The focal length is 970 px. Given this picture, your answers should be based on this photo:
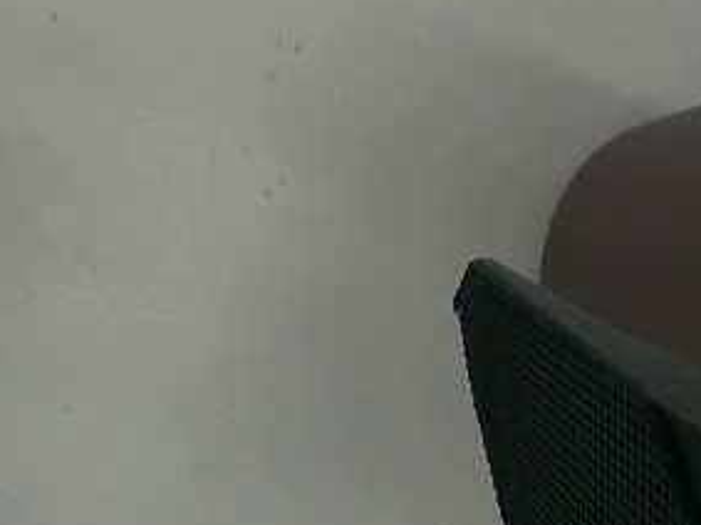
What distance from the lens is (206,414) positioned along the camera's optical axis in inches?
13.73

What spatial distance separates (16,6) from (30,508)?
0.572 ft

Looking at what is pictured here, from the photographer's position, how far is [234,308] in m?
0.355

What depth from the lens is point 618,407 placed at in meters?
0.102

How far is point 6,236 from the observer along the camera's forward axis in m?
0.321

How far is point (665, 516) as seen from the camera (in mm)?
93

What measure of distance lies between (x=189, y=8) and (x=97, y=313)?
0.119 metres

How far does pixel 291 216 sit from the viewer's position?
367mm

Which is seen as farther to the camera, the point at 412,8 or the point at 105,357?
the point at 412,8

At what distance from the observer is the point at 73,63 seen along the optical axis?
33.3 cm

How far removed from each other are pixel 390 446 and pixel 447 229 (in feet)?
0.289

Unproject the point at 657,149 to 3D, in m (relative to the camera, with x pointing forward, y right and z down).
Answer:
(0.383, 0.115, -0.044)

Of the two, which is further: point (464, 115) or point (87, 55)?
point (464, 115)

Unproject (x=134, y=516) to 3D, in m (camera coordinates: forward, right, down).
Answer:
(0.336, -0.075, 0.088)

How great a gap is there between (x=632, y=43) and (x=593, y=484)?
14.55 inches

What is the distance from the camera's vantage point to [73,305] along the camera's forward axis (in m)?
0.330

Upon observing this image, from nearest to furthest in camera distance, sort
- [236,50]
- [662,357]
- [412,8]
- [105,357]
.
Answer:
1. [662,357]
2. [105,357]
3. [236,50]
4. [412,8]

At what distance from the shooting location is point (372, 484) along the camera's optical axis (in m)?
0.376

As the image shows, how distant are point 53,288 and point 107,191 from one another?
0.129 ft

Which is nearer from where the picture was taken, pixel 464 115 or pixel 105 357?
pixel 105 357

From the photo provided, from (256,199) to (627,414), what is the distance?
0.891 feet

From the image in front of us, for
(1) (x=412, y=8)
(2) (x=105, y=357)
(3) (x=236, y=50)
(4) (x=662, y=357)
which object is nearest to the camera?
(4) (x=662, y=357)

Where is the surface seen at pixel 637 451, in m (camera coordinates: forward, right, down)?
(0.098, 0.027, 0.018)
